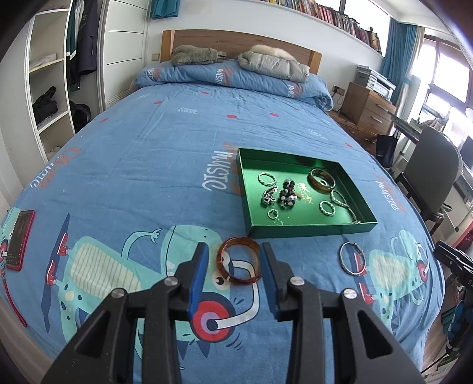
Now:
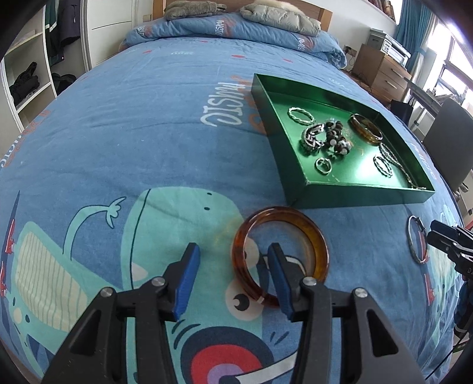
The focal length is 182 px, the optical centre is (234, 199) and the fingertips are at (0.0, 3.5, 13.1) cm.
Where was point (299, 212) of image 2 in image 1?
[252, 240]
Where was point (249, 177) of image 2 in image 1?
[227, 221]
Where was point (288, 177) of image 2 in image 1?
[247, 222]
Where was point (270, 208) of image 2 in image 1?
[236, 237]
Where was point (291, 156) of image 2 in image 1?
[247, 211]
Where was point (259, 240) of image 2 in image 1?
[230, 252]
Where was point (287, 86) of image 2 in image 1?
[261, 155]
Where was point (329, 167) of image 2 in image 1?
[277, 215]
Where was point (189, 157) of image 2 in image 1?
[195, 209]
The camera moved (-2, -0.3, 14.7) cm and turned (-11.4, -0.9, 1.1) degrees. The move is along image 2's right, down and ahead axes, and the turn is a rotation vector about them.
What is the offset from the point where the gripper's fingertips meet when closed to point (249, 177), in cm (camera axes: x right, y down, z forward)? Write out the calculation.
Same point in image 1: (227, 221)
Lens distortion: small
Corrected for the turn = (227, 221) rotated by (11.4, 0.9, -1.1) degrees = (230, 185)
Shift in x = 230 - 249 = -19 px
Pixels from centre = 230 - 234 = -4 px
Depth = (focal length * move right - pixels from centre * move ahead) / shift = (182 * (-2) - (-4) * 14.7) / (-19) = (-364 - (-58.8)) / (-19) = -305.2 / (-19) = 16.1 cm
Right of the camera = (x - centre x) * depth / focal length = (249 - 234) * 16.1 / 182 = 1.3 cm
Down from the camera = (y - centre y) * depth / focal length = (177 - 199) * 16.1 / 182 = -1.9 cm
From the fingertips = (right, down, depth) - fingertips = (1.3, -1.9, 16.1) - (0.0, 3.5, 13.1) = (1.3, -5.4, 3.0) cm
If I closed now, would that point be between the fingertips? no
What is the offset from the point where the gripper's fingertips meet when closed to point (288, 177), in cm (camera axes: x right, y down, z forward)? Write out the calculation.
Same point in image 1: (247, 222)
Lens distortion: too large to triangulate
Depth by eye ≈ 14.6 cm
Right of the camera ≈ 4.5 cm
Down from the camera ≈ -1.8 cm
From the fingertips = (right, down, depth) - fingertips = (4.5, -1.8, 14.6) - (0.0, 3.5, 13.1) = (4.5, -5.3, 1.5) cm
If I closed now, would that point be between the fingertips? no
